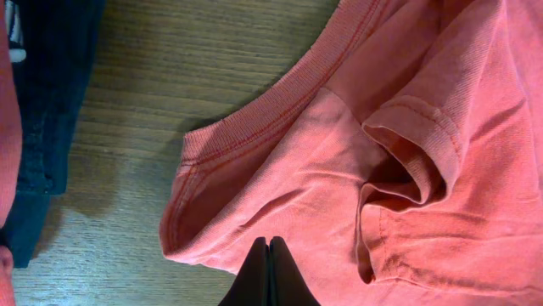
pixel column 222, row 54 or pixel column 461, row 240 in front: Pixel column 222, row 54
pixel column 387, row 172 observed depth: 6.2 in
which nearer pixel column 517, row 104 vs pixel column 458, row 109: Pixel column 458, row 109
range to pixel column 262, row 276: 2.6 in
